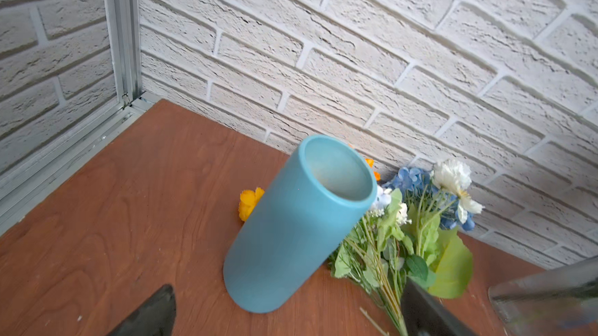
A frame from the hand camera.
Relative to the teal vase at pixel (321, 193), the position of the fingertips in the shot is lower.
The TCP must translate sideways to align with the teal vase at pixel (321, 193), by 2.1 centimeters right.
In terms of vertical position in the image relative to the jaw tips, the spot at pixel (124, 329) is further down.
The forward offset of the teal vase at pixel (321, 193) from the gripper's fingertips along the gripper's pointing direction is 7.0 centimeters.
